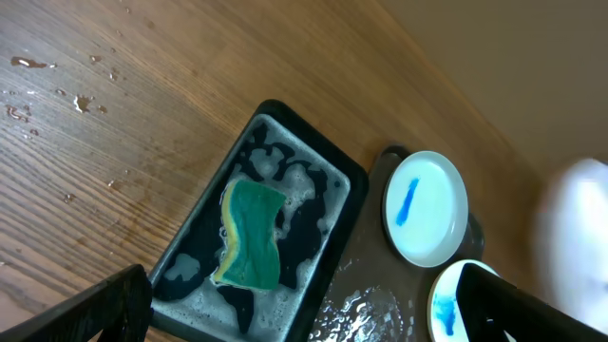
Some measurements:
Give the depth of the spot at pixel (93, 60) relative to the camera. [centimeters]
31.7 centimeters.
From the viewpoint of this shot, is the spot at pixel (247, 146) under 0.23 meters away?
No.
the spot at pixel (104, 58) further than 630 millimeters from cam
No.
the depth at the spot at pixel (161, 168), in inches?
13.1 inches.
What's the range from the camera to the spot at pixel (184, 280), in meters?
0.324 meters.
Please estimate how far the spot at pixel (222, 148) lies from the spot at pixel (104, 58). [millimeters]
154 millimeters.
